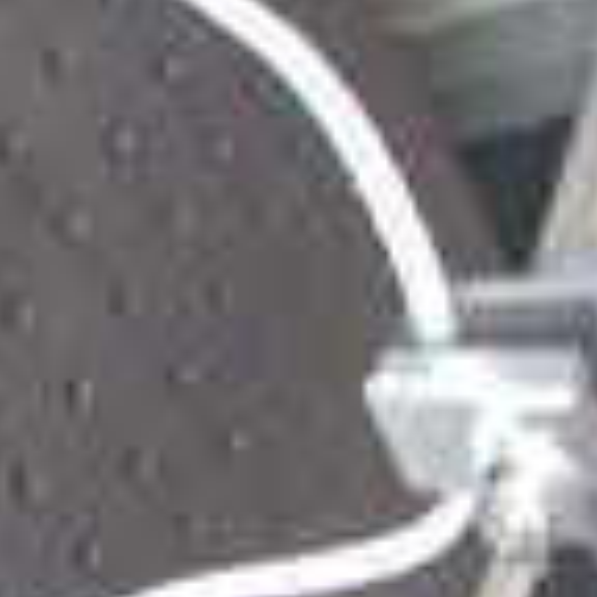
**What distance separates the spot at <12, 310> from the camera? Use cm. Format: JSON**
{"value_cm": 23.0}

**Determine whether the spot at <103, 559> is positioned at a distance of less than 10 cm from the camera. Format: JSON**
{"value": false}

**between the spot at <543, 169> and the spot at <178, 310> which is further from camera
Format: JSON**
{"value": "spot at <543, 169>"}

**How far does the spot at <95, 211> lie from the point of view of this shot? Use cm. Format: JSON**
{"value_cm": 24.2}

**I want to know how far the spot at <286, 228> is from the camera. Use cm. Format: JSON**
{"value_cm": 28.9}

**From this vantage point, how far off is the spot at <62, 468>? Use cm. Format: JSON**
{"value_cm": 23.2}

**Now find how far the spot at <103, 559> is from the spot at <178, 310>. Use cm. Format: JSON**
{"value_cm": 6.0}

